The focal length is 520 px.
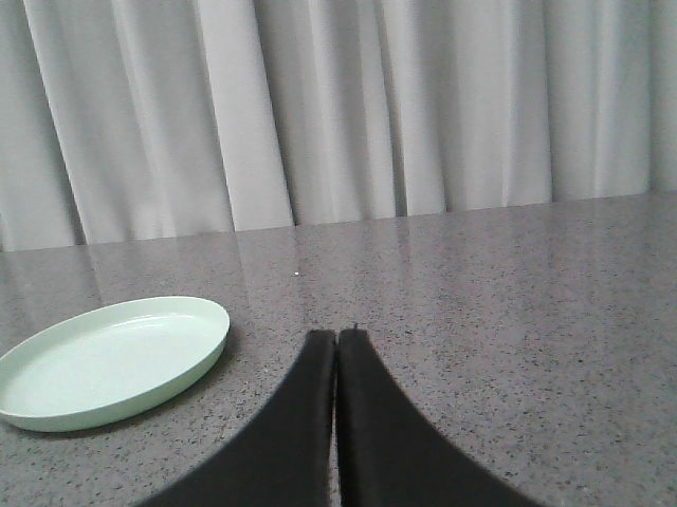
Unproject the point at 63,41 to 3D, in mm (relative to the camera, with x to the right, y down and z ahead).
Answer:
(-402, -285, 768)

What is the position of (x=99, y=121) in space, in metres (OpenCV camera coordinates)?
(-0.366, -0.176, 0.805)

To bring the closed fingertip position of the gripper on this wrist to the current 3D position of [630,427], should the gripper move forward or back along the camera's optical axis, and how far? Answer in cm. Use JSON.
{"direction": "forward", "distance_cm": 17.8}

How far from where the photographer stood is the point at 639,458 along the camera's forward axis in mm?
274

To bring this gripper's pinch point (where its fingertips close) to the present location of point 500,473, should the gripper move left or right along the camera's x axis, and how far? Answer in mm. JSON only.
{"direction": "right", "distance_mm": 85}

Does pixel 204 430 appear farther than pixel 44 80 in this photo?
No

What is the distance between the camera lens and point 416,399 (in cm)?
34.3

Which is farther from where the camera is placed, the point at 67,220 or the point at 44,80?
the point at 67,220

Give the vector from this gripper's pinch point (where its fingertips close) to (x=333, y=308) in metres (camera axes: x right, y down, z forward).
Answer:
(-0.005, 0.040, 0.378)

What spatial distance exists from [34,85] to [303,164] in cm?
42.7

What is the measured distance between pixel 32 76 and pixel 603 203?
88.0 cm

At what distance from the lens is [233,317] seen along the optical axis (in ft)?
1.66

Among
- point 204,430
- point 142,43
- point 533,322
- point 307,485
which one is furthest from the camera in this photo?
point 142,43

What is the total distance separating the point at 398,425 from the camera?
0.08 meters

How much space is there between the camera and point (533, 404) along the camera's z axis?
0.33 meters

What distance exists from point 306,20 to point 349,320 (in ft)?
1.62

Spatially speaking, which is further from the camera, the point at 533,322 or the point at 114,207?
the point at 114,207

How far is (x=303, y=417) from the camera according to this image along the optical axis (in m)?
0.08

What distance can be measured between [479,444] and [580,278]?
0.906 ft

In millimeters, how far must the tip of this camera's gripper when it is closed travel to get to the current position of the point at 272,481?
59

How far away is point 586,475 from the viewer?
0.27 m

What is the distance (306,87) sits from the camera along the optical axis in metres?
0.78

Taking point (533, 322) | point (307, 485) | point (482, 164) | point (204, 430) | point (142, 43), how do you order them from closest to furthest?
1. point (307, 485)
2. point (204, 430)
3. point (533, 322)
4. point (142, 43)
5. point (482, 164)

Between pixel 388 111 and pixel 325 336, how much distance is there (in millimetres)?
735

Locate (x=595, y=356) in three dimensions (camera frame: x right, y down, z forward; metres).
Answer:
(0.182, 0.086, 0.373)

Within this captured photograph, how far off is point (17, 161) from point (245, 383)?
64.8 centimetres

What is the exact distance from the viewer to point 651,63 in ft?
2.52
